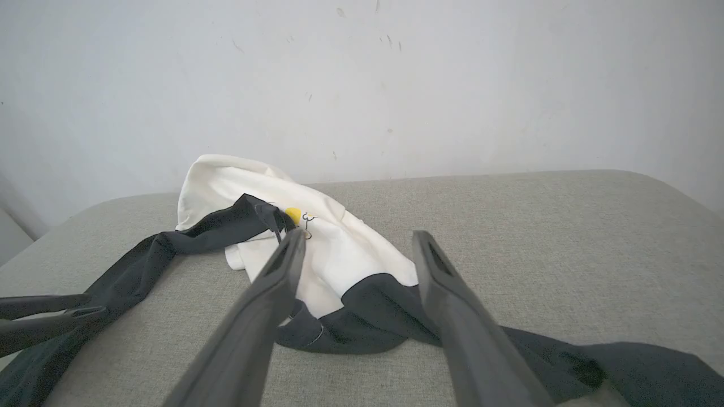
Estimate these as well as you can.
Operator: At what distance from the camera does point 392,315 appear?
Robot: 22.9 centimetres
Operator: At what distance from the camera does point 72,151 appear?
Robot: 67.5 centimetres
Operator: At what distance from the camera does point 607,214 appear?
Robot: 34.0 centimetres
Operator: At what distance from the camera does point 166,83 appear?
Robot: 56.0 centimetres
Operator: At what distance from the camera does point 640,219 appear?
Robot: 32.8 centimetres
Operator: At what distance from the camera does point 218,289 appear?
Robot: 28.7 centimetres
